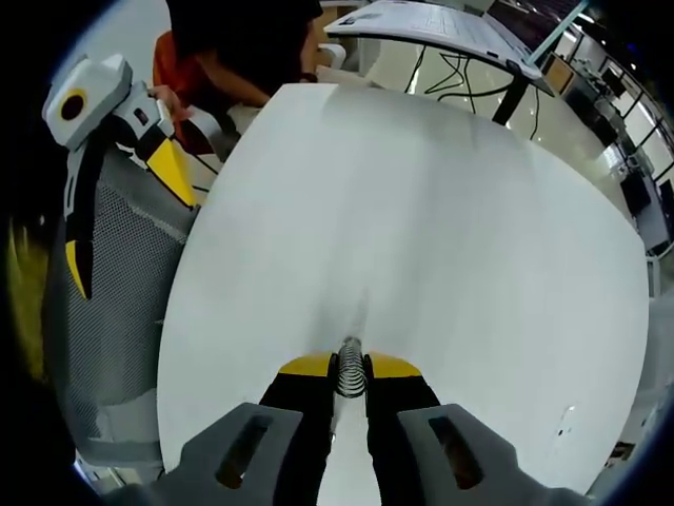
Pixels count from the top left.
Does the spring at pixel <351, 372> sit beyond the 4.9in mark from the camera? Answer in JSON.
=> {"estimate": false}
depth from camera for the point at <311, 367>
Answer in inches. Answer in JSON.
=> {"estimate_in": 3.5}
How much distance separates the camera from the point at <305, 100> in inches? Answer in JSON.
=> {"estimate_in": 11.4}
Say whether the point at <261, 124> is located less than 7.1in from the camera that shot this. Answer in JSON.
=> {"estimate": false}
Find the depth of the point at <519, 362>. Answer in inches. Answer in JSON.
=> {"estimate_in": 6.8}
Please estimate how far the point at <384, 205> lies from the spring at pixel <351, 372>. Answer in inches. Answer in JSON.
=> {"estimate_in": 6.9}
